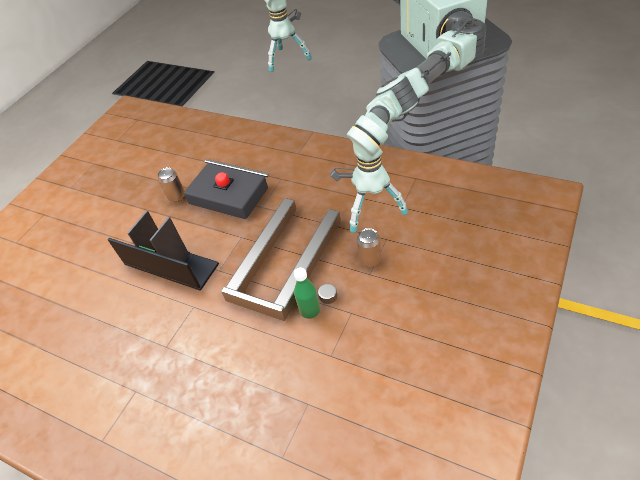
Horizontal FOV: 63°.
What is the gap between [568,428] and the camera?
2.000 meters

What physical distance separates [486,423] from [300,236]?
767mm

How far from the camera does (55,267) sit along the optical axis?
1.718 meters

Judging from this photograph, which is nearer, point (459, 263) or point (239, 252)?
point (459, 263)

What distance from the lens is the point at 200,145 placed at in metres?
2.029

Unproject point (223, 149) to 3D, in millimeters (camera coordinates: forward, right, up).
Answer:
(1995, -366, 343)

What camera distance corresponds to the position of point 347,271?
1.552 meters

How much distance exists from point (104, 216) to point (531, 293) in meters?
1.410

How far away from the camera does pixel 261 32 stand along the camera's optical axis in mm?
4246

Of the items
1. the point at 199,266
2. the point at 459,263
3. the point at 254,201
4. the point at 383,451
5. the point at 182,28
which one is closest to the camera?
the point at 383,451

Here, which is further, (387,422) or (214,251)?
(214,251)

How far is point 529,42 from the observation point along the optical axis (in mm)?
3661

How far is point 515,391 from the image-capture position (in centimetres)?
126.0

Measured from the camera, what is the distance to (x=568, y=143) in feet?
9.765

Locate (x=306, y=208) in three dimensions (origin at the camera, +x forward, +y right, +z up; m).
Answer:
(1.739, -0.045, 0.104)

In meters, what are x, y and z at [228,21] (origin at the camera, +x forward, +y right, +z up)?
(4.439, -0.772, 1.843)

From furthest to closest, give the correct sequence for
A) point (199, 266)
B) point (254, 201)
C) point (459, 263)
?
point (254, 201), point (199, 266), point (459, 263)

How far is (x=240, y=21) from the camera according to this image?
4411mm

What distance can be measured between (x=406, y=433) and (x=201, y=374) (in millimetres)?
552

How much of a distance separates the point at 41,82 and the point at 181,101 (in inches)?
53.29

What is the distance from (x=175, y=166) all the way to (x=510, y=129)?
206.0 cm

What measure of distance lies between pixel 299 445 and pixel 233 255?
63.7cm
